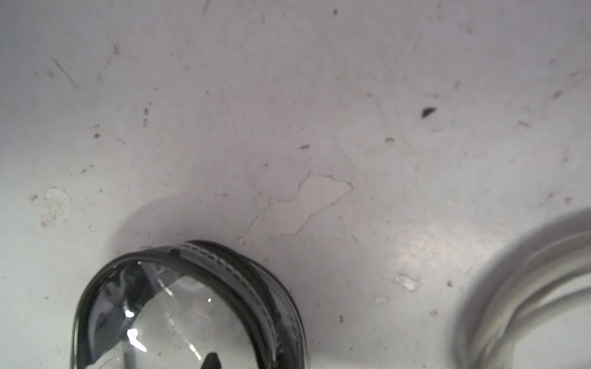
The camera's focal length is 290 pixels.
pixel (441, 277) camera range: 9.6 cm
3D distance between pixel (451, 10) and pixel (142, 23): 8.2 cm
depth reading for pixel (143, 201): 9.6 cm
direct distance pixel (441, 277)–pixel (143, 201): 9.9 cm
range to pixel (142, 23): 8.3 cm
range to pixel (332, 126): 8.7 cm
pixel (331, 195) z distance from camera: 9.2 cm
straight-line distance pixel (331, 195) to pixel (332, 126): 1.9 cm
